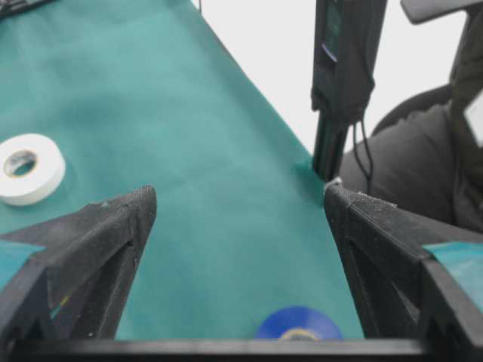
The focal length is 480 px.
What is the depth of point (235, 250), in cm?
44.8
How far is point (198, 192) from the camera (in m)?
0.485
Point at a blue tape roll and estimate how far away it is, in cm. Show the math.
Location: (299, 322)
Opposite edges: (263, 322), (333, 322)
Span in pixels = 333 − 263 = 70 px
True span ≈ 5.7 cm
Depth = focal length × true span ÷ span in pixels = 480 × 5.7 ÷ 70 = 39.1 cm
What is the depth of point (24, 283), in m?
0.090
